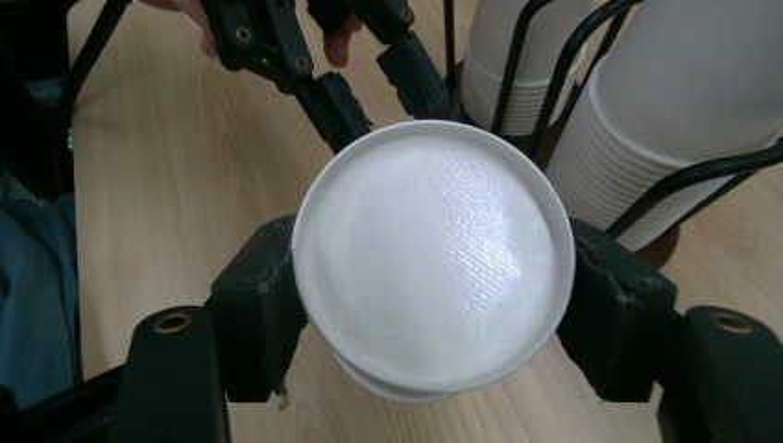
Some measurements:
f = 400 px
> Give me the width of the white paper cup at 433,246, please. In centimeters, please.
About 5.5 centimeters.
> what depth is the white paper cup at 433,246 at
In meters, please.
Roughly 0.083 meters from the viewpoint.
